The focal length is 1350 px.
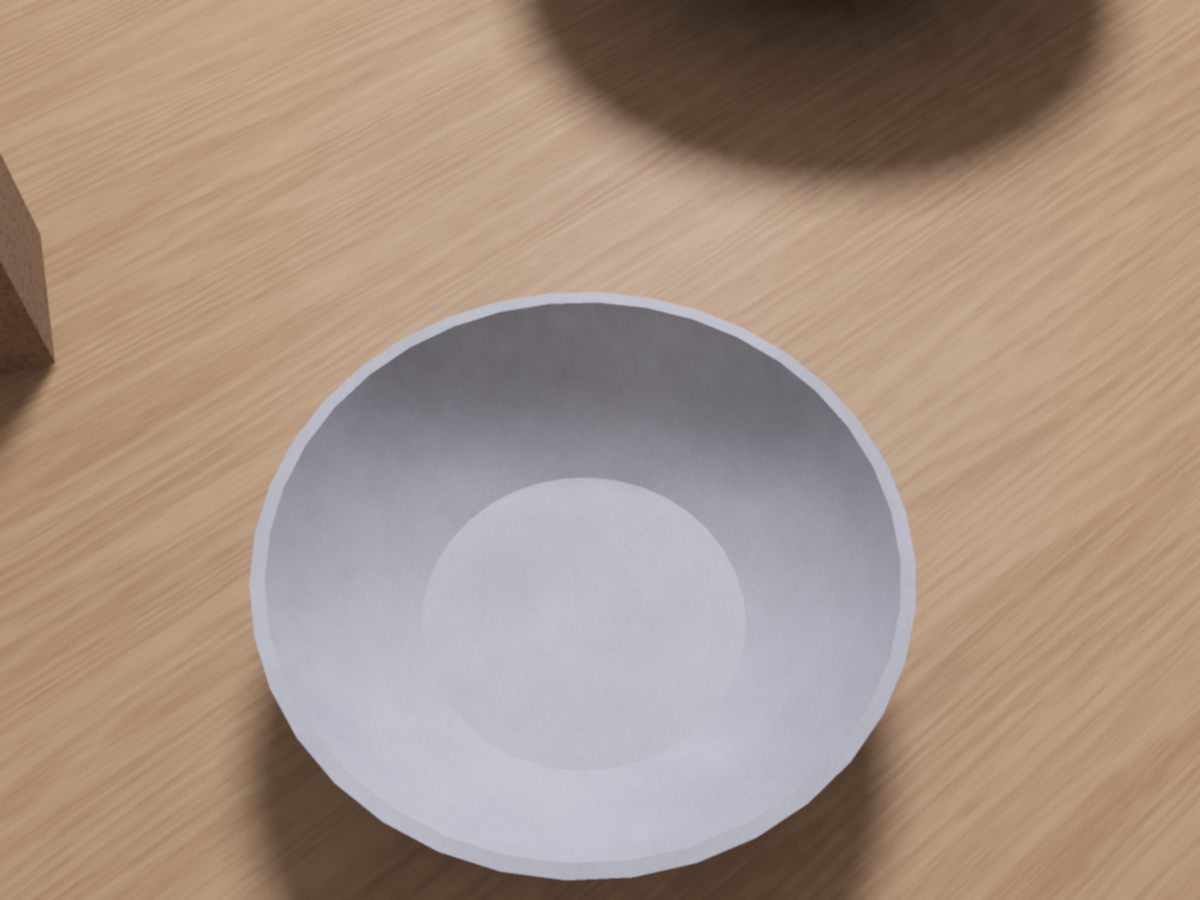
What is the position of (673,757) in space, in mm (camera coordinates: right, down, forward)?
(15, 64, 281)

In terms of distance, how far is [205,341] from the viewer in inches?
13.68

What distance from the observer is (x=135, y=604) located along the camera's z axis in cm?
30.6

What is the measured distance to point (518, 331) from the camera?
312 mm

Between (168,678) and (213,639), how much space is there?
1.3cm

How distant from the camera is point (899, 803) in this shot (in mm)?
282

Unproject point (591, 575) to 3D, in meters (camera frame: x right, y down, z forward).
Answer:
(-0.002, 0.029, 0.307)

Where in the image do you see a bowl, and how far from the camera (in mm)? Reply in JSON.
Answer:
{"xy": [582, 586], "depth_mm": 305}

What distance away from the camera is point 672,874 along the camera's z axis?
27.4cm

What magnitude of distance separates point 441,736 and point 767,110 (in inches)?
8.42

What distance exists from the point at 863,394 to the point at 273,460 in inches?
5.80

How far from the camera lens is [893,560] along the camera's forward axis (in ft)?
0.907

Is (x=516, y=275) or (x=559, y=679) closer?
(x=559, y=679)

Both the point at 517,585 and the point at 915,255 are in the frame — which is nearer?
the point at 517,585

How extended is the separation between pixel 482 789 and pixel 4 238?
6.86 inches

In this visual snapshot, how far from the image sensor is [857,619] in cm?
28.0

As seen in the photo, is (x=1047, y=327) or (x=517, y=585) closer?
(x=517, y=585)

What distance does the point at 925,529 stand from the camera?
0.319 meters
